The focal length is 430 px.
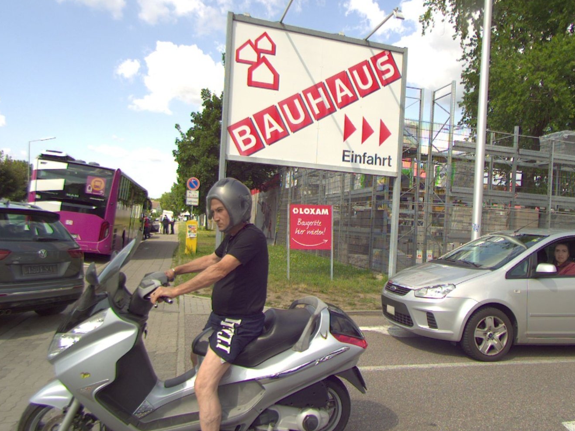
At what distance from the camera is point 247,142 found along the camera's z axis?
9230mm

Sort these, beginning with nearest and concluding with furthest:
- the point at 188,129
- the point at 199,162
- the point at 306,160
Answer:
the point at 306,160 → the point at 199,162 → the point at 188,129

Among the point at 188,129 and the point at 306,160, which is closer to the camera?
the point at 306,160

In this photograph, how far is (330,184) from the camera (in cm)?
1569

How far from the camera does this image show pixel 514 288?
497 cm

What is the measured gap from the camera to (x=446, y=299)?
491cm

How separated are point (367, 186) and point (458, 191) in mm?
2725

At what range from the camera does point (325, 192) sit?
53.2ft

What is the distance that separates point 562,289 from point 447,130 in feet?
24.5

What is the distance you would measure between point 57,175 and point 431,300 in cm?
1278

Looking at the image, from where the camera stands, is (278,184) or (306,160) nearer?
(306,160)

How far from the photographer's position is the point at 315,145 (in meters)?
9.62

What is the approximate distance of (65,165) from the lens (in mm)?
14014

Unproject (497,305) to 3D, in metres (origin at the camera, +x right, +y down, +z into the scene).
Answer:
(2.54, 1.04, 5.06)

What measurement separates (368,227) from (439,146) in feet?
9.41

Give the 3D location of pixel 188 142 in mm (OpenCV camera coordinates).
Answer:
(-5675, -4053, 25296)

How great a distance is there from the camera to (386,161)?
32.9ft

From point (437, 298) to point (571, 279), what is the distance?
1.81 metres

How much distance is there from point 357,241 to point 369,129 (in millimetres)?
4062

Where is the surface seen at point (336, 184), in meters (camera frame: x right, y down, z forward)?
(1.77, -1.09, 15.39)

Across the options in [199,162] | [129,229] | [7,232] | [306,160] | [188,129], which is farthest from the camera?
[188,129]

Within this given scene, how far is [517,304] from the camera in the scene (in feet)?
16.4

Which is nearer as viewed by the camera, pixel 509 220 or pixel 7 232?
pixel 7 232
